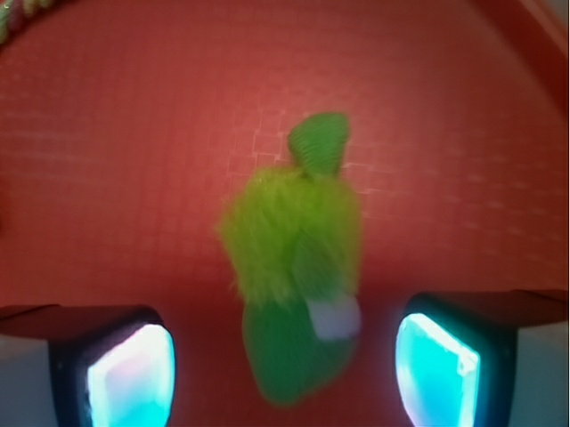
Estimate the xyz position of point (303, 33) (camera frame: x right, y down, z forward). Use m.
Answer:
(0.013, -0.075, 0.115)

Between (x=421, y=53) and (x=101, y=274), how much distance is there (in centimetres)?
16.0

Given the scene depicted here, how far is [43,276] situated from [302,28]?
153mm

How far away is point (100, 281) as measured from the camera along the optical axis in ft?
0.397

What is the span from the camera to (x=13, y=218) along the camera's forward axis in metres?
0.124

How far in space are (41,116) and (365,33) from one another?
14.4 centimetres

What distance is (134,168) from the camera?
120 mm

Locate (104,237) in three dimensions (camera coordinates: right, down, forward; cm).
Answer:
(-7.0, 0.8, 12.1)

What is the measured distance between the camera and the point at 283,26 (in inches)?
4.56

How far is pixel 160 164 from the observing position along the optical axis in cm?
11.9

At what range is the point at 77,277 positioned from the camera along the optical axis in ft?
0.400

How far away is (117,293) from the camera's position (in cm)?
12.1

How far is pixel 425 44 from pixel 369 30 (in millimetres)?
23

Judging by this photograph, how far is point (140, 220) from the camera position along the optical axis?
120mm

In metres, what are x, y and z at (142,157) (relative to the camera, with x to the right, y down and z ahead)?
(-0.053, -0.025, 0.120)

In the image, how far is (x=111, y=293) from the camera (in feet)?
0.396
